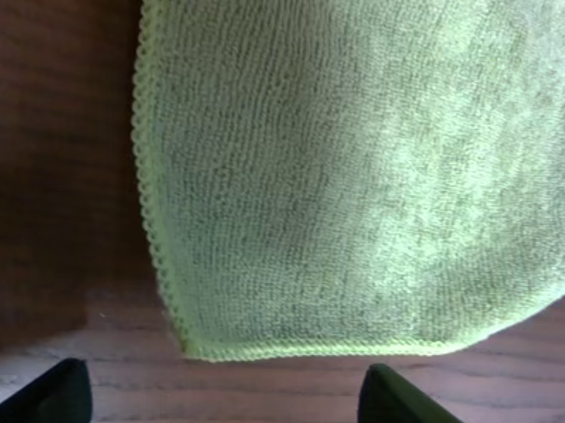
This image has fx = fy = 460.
Measured from the camera, the spot at pixel (290, 40) is 12.0 centimeters away.
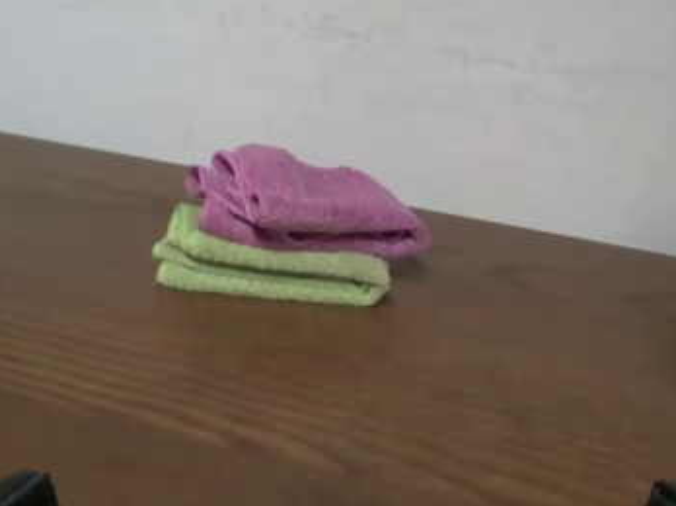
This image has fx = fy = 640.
Measured from the camera, the spot at pixel (439, 366) is 40.5 centimeters away.
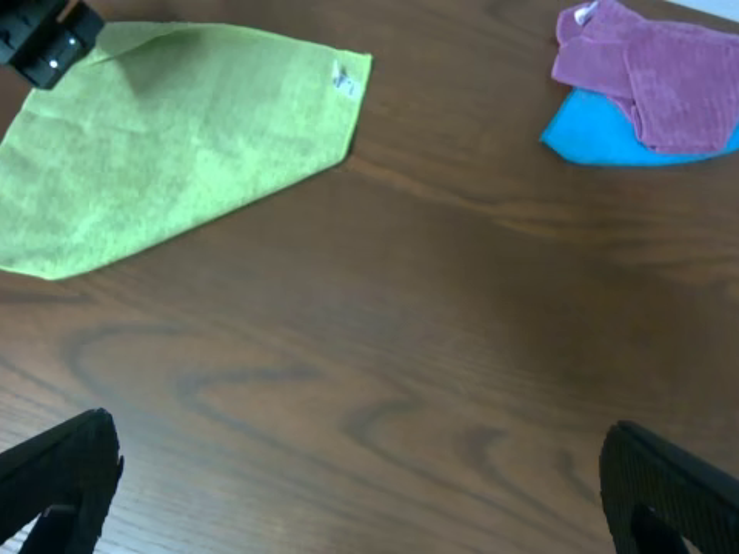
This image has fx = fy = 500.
Measured from the camera, the spot at pixel (601, 316) is 44.9 centimeters away.
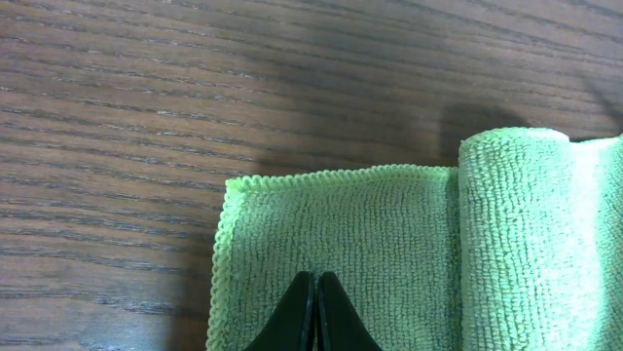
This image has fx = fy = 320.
Measured from the camera, the spot at pixel (399, 335) is 9.7 centimeters away.
